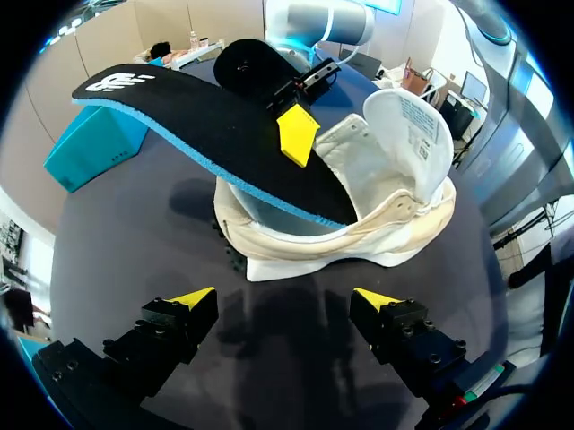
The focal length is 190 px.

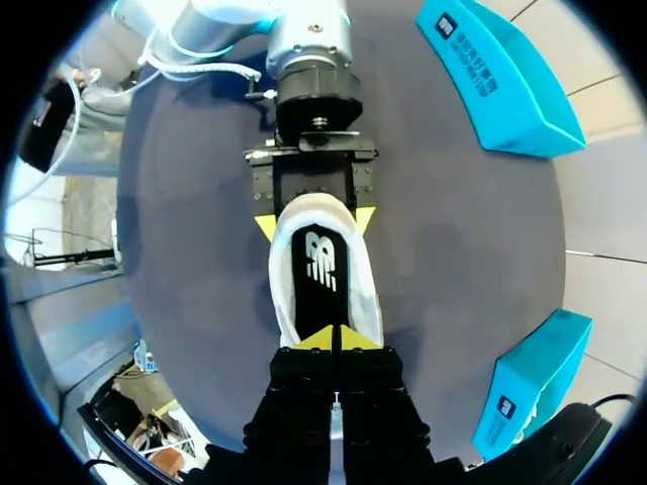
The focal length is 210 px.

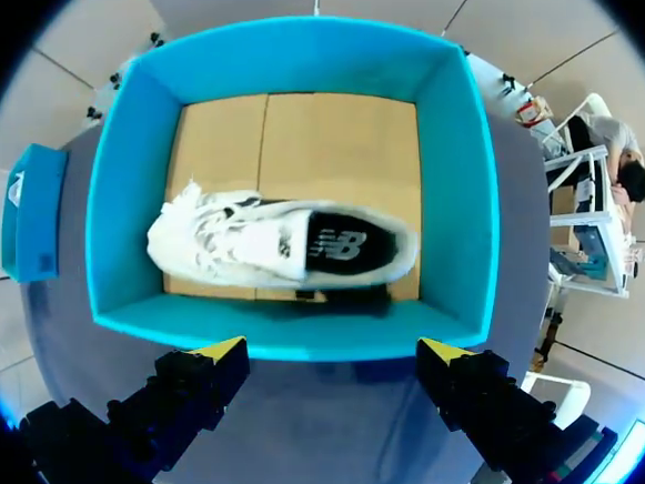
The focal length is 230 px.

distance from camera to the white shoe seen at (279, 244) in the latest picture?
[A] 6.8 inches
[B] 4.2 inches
A
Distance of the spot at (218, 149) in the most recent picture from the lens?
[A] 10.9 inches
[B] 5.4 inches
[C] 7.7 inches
A
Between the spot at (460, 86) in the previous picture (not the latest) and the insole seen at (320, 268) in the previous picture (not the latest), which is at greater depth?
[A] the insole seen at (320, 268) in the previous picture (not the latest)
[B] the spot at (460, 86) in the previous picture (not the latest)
B
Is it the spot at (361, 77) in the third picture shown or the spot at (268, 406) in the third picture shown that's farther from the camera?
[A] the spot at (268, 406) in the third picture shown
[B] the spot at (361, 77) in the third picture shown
A
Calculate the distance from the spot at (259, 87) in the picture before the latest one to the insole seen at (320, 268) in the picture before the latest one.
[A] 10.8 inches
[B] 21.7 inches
A
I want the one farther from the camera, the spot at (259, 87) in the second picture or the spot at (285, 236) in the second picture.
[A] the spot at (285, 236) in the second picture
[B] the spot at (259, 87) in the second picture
B
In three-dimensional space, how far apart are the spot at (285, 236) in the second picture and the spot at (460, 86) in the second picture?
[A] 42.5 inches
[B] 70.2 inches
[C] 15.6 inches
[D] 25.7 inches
C
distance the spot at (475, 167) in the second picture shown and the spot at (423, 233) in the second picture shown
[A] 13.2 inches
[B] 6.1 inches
B
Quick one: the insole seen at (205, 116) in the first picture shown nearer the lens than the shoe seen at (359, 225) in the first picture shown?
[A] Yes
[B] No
A
